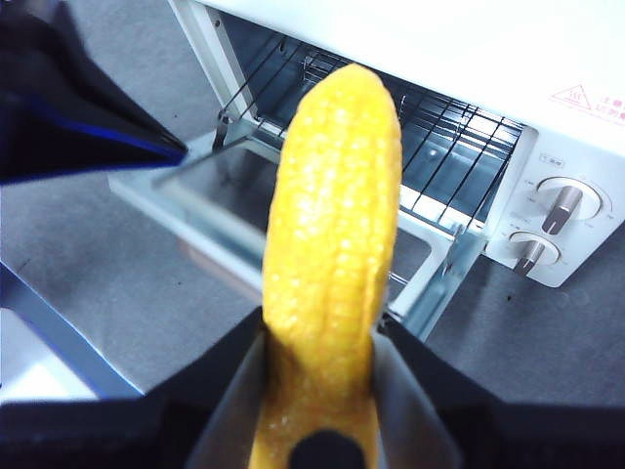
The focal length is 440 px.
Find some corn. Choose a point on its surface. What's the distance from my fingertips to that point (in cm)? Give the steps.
Where the fingertips would meet: pixel (319, 318), depth ≈ 13.4 cm
Corn: pixel (333, 219), depth ≈ 10.5 cm
Forward = object depth − fingertip depth = 10.5 − 13.4 = -2.9 cm
Right of the fingertips ≈ 0.3 cm
Down from the fingertips ≈ -2.9 cm
Distance = √(forward² + right² + down²) = √((-2.9)² + 0.3² + (-2.9)²) = 4.1 cm
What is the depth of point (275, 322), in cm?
11.3
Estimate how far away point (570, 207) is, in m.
0.26
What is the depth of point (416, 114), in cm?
47.4
